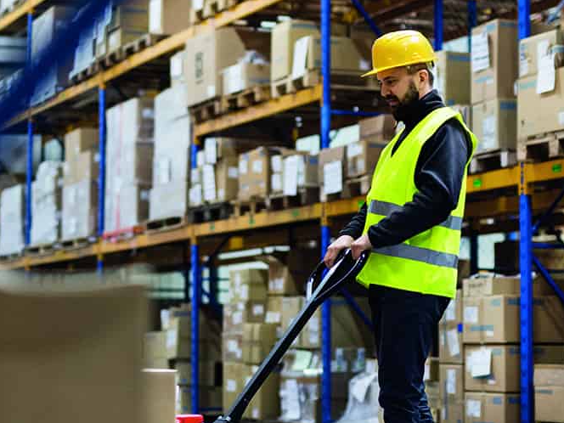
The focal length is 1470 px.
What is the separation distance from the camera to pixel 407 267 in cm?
551

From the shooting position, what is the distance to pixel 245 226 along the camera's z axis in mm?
12600

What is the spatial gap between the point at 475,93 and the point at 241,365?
400 centimetres

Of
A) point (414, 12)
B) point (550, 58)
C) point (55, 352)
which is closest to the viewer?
point (55, 352)

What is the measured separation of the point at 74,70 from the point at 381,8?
4540 millimetres

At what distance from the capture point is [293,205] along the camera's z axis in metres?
12.0

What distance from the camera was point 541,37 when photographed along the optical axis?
8.82m

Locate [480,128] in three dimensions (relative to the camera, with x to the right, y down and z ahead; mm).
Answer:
(1286, -538, 9662)

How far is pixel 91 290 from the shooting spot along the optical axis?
89.6 inches

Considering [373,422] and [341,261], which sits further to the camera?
[373,422]

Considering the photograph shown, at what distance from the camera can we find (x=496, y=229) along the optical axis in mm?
13760

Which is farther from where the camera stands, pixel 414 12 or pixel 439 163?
pixel 414 12

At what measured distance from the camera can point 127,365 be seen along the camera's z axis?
2.32 meters

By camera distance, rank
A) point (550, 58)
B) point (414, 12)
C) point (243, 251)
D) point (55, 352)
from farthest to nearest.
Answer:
point (243, 251)
point (414, 12)
point (550, 58)
point (55, 352)

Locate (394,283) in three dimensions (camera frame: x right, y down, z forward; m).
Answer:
(0.42, 0.27, 5.51)

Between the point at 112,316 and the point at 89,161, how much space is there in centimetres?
1319

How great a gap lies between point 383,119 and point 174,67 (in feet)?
10.6

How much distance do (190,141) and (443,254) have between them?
805 cm

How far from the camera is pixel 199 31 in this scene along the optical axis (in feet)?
43.9

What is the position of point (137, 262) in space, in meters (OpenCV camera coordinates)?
(-1.69, 0.59, 17.11)

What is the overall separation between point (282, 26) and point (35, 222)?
5876 millimetres

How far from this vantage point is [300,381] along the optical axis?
12060 mm

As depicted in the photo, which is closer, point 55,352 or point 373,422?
point 55,352
